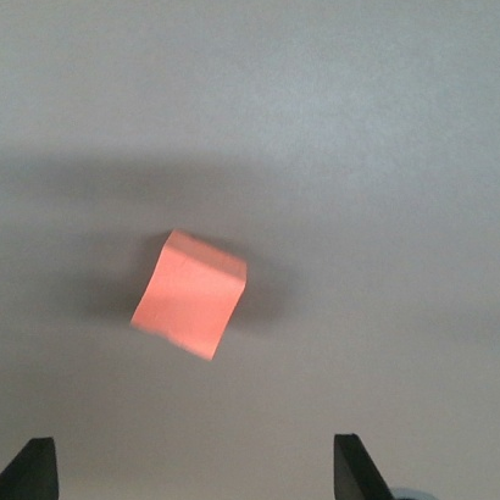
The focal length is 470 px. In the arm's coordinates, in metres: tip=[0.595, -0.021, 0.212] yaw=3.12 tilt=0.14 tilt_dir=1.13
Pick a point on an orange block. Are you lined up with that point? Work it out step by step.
Orange block: pixel (198, 281)
Going straight down, the gripper lands at: (222, 304)
Error right in the picture ≈ -0.016 m
Error up in the picture ≈ 0.017 m
Picture right, in the arm's axes = (cos(yaw), sin(yaw)) = (cos(3.12), sin(3.12)) = (-1.000, 0.022)
Picture up, in the arm's axes = (-sin(yaw), cos(yaw)) = (-0.022, -1.000)
Move = error right · picture right + error up · picture up = -0.016 · (-1.000, 0.022) + 0.017 · (-0.022, -1.000) = (0.016, -0.017) m
New position = tip + move = (0.595, -0.021) + (0.016, -0.017) = (0.611, -0.038) m
Distance to move = √(0.016² + (-0.017)²) = 0.023 m
Lined up (within 0.02 m)? 0.023 ≥ 0.02, so no
